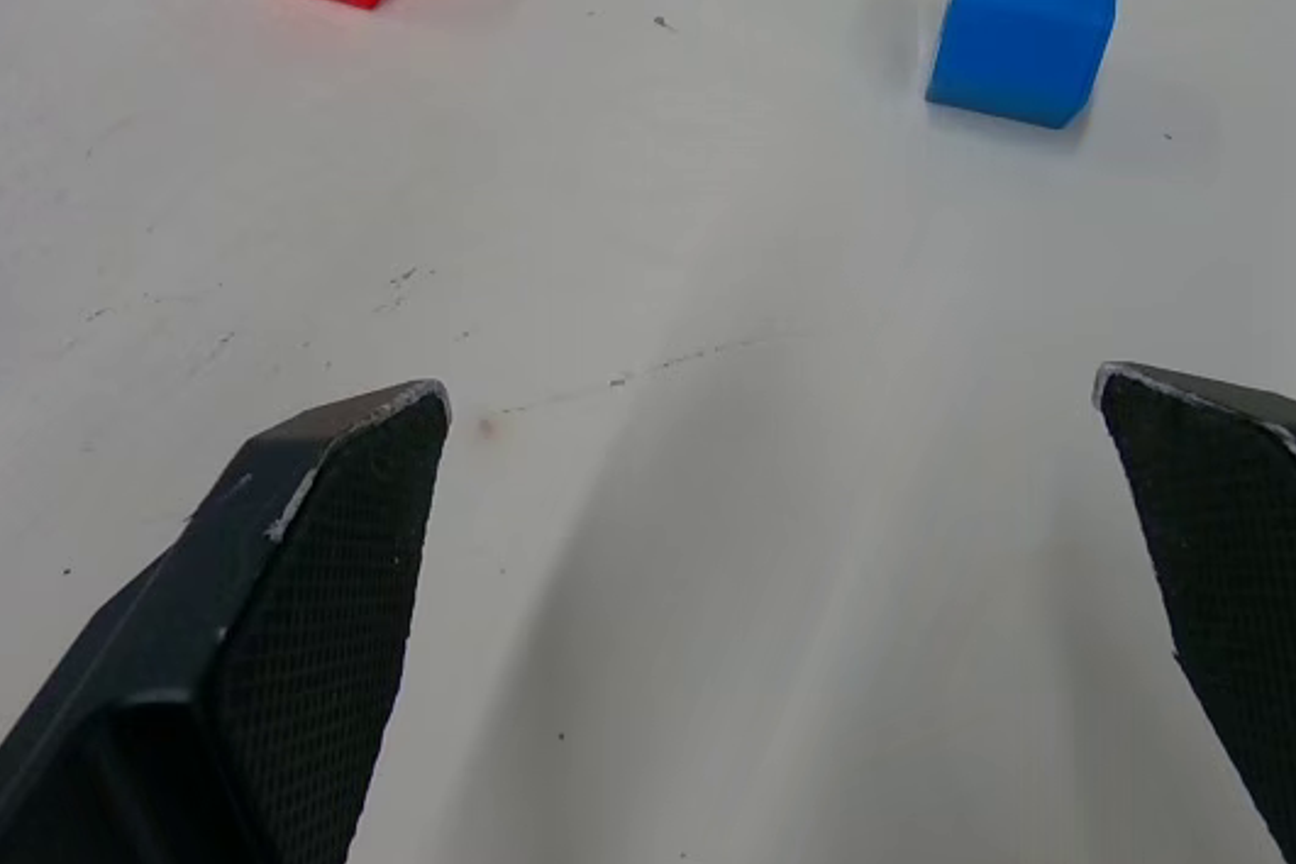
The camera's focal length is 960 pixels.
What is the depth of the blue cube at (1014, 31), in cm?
17.4
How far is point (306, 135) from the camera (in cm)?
19.2
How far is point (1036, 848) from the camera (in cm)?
11.6
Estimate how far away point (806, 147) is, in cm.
18.9
